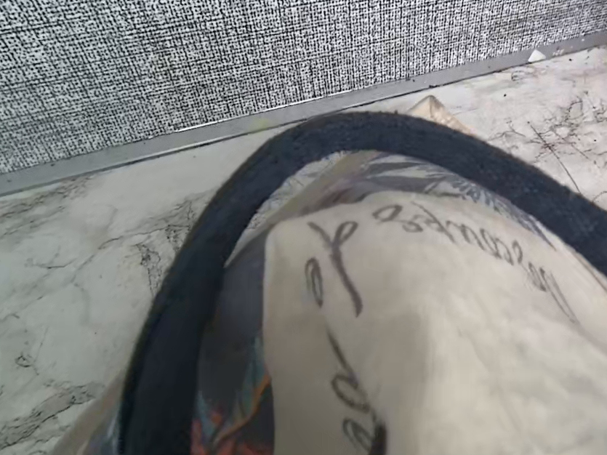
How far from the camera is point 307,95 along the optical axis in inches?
20.55

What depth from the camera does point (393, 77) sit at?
0.532 metres

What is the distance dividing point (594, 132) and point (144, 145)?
45.6 centimetres

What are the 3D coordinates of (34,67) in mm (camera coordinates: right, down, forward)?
(-216, -127, 437)

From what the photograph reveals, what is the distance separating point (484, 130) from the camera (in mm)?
477

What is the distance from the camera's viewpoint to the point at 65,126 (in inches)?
19.16

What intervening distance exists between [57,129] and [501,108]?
435mm

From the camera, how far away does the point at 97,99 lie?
0.472m

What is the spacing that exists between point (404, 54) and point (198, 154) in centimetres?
23.8

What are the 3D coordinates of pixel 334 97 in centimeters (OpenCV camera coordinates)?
(3.7, -13.6, 53.1)

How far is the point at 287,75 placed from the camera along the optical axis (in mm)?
497

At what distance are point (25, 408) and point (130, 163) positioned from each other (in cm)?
19.7

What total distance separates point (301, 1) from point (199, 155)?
0.165 meters

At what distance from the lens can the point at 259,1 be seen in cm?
43.0

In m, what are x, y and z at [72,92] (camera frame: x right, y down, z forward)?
(-0.197, -0.114, 0.462)

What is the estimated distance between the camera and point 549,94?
494 millimetres

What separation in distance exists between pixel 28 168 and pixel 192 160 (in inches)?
5.57

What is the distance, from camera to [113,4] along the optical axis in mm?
407
